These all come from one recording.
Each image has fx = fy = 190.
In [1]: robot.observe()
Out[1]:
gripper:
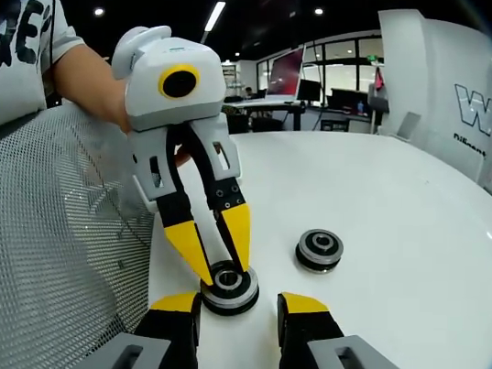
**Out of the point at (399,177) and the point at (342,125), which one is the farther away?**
The point at (342,125).

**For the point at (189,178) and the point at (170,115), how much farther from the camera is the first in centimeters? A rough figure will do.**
19 centimeters.

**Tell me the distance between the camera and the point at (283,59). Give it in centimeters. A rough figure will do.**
72 centimeters.

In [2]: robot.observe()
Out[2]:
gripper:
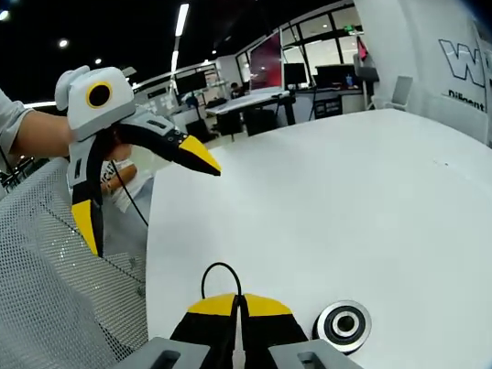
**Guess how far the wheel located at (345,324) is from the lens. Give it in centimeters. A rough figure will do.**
9 centimeters.

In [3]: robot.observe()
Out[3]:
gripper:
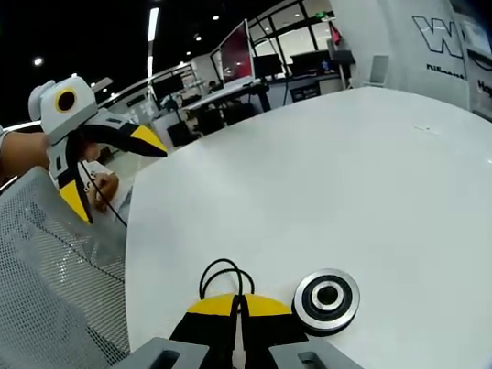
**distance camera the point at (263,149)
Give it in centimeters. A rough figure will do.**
34 centimeters.

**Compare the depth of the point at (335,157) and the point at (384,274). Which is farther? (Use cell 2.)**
The point at (335,157).

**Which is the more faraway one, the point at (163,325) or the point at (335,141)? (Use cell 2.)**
The point at (335,141).

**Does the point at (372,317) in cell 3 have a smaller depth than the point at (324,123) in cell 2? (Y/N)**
Y.

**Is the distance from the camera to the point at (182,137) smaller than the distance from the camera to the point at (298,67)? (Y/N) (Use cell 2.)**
Y.

